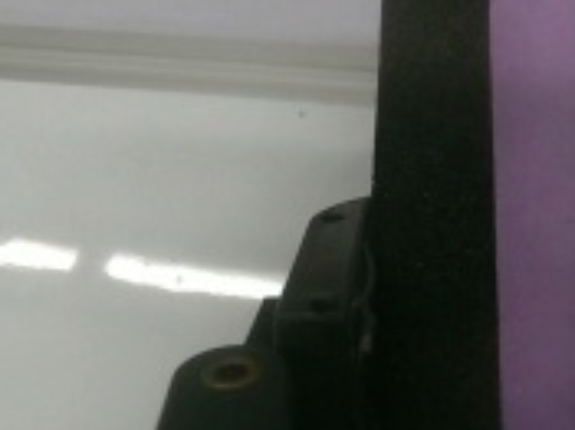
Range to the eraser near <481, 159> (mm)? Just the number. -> 94
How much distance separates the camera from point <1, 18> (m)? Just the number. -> 0.228
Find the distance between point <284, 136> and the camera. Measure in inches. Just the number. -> 7.1
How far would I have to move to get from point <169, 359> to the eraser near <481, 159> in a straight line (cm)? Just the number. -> 9.1
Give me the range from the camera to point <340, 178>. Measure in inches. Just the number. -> 6.7
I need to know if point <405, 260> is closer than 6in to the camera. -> Yes
